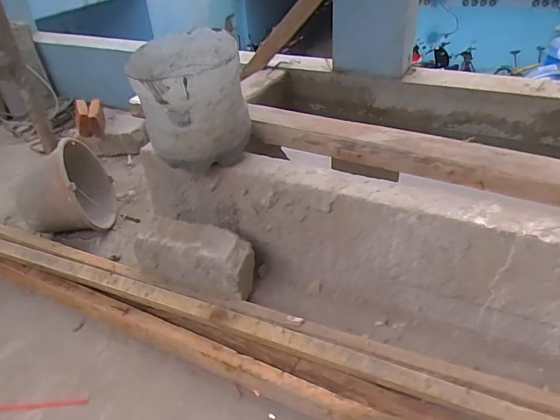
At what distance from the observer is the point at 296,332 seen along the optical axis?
915 mm

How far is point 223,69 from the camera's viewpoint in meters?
0.94

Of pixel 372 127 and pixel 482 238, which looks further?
pixel 372 127

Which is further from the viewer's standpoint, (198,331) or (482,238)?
(198,331)

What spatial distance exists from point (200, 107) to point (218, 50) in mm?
221

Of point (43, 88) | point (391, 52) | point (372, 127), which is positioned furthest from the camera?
point (43, 88)

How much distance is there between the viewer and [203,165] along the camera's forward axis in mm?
1058

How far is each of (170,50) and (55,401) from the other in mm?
826

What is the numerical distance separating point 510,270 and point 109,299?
2.906ft

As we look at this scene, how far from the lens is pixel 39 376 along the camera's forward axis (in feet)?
3.28

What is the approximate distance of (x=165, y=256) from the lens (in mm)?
1101

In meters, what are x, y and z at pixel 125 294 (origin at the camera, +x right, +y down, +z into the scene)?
(-0.360, 0.197, 1.044)

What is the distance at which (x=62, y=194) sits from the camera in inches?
48.29

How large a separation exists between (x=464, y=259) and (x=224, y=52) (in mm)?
710

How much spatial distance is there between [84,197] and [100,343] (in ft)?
1.48

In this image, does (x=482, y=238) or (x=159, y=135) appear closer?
(x=482, y=238)

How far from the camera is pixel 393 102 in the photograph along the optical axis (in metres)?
1.54

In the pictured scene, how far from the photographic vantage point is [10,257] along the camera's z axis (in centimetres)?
117.2

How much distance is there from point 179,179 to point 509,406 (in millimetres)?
890

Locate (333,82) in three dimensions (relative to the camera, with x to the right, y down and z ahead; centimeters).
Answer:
(19.2, -45.8, 160.4)

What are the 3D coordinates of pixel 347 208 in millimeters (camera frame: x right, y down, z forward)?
(147, -2, 967)

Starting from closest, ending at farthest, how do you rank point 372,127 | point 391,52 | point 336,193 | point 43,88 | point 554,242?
point 554,242
point 336,193
point 372,127
point 391,52
point 43,88

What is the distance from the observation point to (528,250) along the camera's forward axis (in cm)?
83.2
